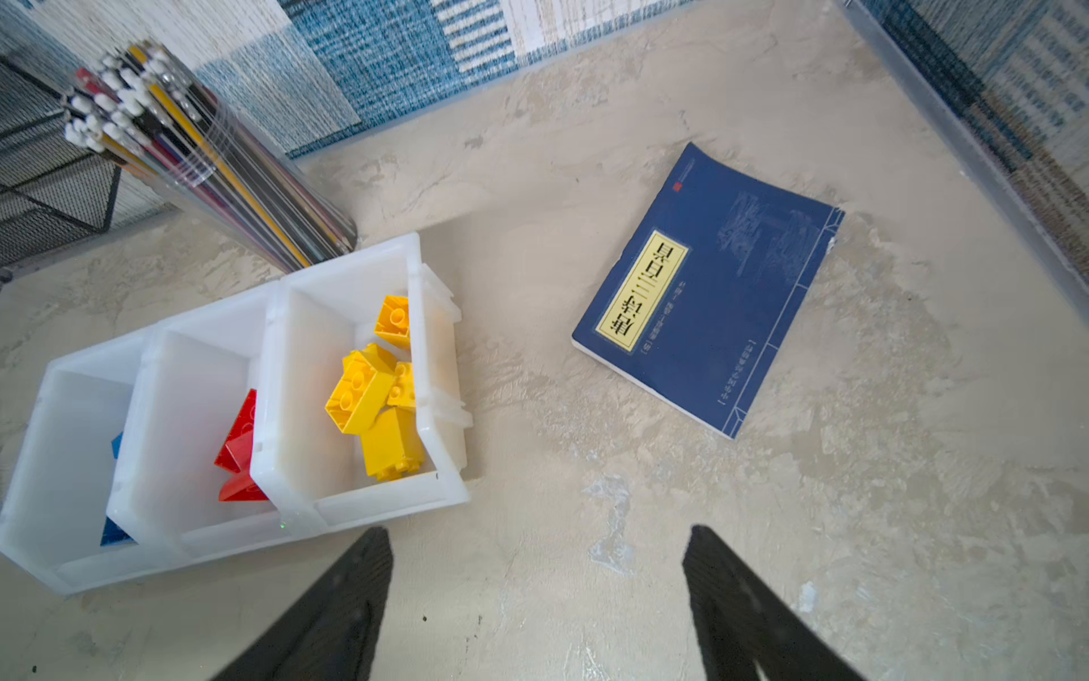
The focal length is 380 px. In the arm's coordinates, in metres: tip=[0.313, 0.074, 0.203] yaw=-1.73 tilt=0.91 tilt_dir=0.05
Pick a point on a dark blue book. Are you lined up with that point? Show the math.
Dark blue book: at (706, 289)
Where the gripper would land if lowered straight down: (606, 528)
Offset right in the picture ≈ 0.088 m
Offset up in the picture ≈ 0.153 m
Picture right, in the arm's axes = (cos(yaw), sin(yaw)) = (cos(-1.73), sin(-1.73)) = (-0.159, -0.987)
Picture up, in the arm's axes = (-sin(yaw), cos(yaw)) = (0.987, -0.159)
Move = offset right × picture right + offset up × picture up = 0.088 × (-0.159, -0.987) + 0.153 × (0.987, -0.159) = (0.137, -0.111) m
New position = tip + move = (0.313, 0.074) + (0.137, -0.111) = (0.450, -0.037) m
Length of the move = √(0.137² + (-0.111)²) = 0.176 m
Lined up (within 0.02 m)? 0.176 ≥ 0.02, so no
